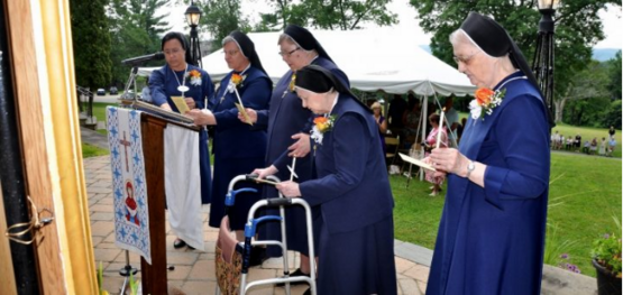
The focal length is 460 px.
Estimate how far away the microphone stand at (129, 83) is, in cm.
318.4
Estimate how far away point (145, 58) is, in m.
3.280
